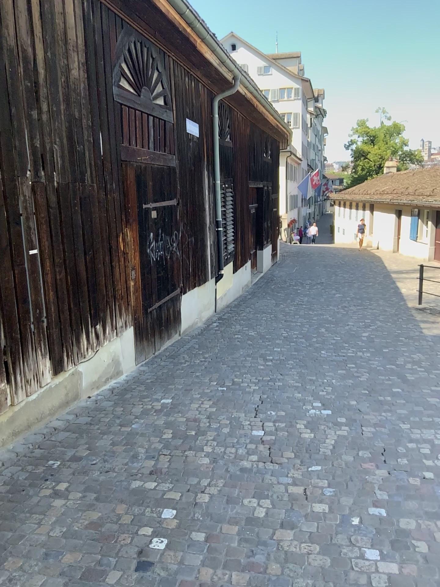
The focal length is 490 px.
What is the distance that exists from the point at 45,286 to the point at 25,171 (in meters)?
0.97

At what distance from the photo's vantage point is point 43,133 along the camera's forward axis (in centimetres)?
415

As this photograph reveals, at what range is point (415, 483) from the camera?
10.4 ft

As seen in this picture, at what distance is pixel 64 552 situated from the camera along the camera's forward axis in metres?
2.50

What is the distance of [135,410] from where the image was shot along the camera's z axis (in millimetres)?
4598

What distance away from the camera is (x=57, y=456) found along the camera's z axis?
3.62 m

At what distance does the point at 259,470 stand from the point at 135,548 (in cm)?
111

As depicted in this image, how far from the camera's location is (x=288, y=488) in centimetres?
312

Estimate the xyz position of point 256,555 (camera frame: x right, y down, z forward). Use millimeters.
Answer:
(180, 1326, 2467)

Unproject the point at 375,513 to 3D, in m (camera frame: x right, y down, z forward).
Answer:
(0.89, 1.28, 2.81)

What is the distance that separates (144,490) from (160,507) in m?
0.23

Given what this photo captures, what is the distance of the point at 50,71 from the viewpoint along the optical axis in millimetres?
4273

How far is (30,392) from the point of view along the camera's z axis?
401 centimetres

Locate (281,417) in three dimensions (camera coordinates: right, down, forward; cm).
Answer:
(55, 112, 438)

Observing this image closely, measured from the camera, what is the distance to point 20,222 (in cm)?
384

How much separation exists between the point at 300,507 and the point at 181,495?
74 centimetres
